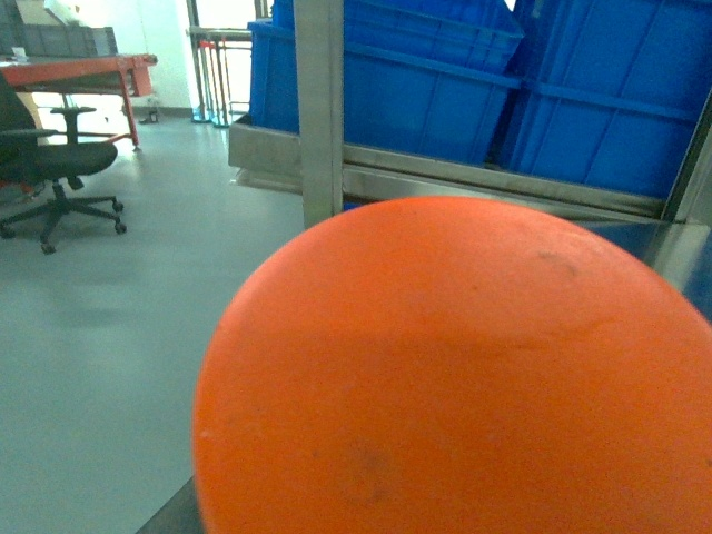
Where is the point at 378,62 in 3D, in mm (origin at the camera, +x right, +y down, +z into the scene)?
(27, -365, 757)

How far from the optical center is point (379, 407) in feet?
0.208

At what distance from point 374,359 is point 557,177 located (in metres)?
0.835

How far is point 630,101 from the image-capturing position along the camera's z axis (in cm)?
72.3

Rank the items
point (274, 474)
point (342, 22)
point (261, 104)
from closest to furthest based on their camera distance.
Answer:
1. point (274, 474)
2. point (342, 22)
3. point (261, 104)

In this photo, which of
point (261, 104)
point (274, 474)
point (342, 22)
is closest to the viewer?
point (274, 474)

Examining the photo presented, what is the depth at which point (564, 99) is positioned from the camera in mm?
733

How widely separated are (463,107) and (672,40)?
1.067 ft

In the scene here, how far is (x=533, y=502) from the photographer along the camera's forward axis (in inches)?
2.21

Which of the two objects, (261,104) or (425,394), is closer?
(425,394)

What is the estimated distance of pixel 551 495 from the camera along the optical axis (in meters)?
0.057

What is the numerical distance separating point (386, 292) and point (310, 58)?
636mm

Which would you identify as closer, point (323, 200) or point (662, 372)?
point (662, 372)

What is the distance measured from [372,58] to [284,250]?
0.762 m

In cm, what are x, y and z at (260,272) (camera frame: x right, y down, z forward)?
(-2.1, -0.1, 9.2)

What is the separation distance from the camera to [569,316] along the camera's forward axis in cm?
7.3

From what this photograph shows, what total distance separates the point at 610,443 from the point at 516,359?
0.64 inches

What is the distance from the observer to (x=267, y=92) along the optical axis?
76.4cm

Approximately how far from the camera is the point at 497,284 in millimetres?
77

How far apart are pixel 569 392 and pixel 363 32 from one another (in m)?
0.793

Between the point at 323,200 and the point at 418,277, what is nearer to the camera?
the point at 418,277

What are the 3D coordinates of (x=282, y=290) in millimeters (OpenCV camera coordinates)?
(-14, 2, 77)

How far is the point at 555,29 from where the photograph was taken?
696 millimetres
